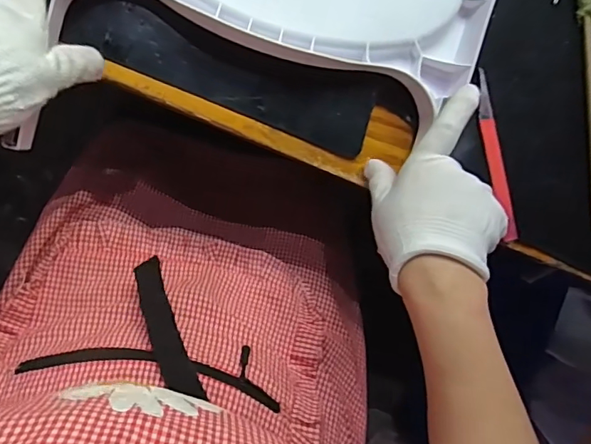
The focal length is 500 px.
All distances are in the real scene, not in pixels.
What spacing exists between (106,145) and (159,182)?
7.4cm

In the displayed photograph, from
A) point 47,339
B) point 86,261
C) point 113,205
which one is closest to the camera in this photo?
point 47,339

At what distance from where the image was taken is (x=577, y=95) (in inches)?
18.07

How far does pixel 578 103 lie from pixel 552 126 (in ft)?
0.100

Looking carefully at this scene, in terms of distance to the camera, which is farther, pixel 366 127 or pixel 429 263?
pixel 366 127

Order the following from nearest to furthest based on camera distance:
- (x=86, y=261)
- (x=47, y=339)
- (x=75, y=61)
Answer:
(x=75, y=61)
(x=47, y=339)
(x=86, y=261)

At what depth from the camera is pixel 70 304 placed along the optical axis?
0.442 metres

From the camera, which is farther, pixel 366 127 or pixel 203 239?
pixel 203 239

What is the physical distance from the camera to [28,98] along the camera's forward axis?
0.997 ft

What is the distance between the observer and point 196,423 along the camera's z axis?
257mm

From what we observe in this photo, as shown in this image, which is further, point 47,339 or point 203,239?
point 203,239

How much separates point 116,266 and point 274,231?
0.178 meters

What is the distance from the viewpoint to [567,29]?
451 millimetres

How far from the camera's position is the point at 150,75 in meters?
0.387

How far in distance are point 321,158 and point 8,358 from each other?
311mm

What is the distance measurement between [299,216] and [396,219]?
0.873ft

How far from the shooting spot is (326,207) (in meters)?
0.624

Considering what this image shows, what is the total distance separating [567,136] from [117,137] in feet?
1.494

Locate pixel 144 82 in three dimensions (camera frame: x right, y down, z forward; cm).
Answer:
(-12.2, -11.0, 38.8)

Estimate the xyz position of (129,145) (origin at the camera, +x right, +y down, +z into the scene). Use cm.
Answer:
(-19.0, -8.7, 55.4)

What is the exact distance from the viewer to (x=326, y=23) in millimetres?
394

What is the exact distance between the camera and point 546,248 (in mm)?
472

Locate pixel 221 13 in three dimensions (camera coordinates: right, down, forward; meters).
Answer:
(-0.058, -0.159, 0.378)
